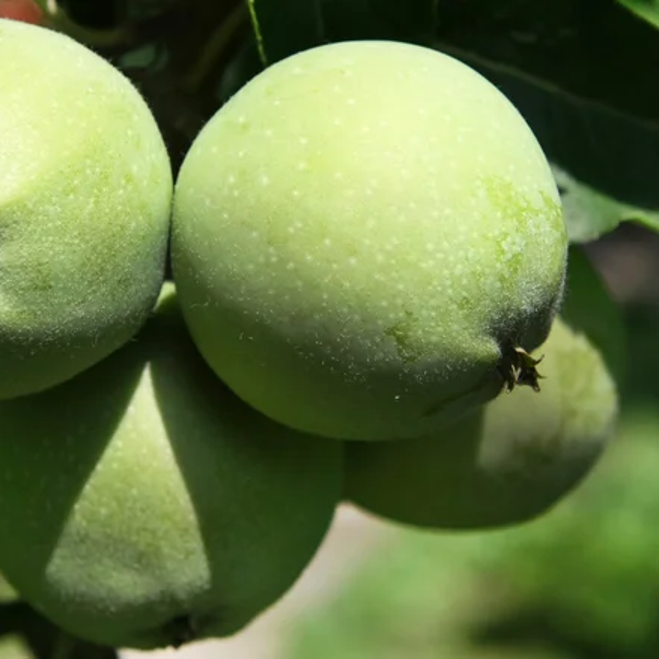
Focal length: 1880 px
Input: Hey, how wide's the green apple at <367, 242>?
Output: around 59 mm
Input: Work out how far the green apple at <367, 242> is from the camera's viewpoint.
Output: around 273 mm
